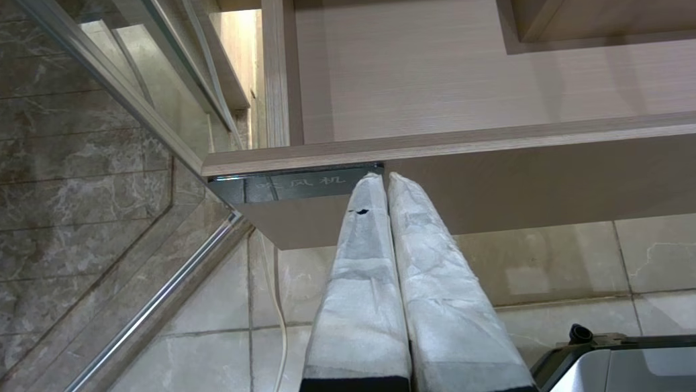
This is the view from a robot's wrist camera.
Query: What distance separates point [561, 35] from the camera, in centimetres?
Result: 48.4 cm
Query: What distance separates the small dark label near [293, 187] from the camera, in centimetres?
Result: 25.9 cm
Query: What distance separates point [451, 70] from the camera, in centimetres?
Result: 47.7 cm
